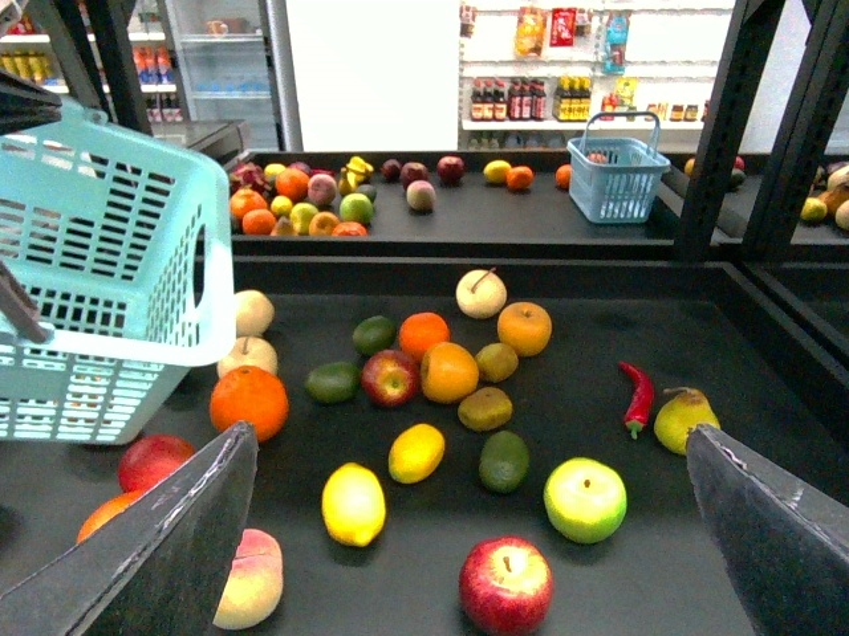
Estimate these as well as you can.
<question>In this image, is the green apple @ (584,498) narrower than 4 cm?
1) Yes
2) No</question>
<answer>2) No</answer>
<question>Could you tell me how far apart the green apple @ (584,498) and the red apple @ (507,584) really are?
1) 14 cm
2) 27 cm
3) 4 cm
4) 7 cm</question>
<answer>1) 14 cm</answer>
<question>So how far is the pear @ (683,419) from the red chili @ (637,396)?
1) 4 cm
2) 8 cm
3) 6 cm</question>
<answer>2) 8 cm</answer>
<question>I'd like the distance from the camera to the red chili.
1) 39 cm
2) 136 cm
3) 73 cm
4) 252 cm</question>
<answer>3) 73 cm</answer>
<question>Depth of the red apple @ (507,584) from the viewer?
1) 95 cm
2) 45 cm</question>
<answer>2) 45 cm</answer>
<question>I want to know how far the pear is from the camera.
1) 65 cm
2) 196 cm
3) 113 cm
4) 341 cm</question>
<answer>1) 65 cm</answer>
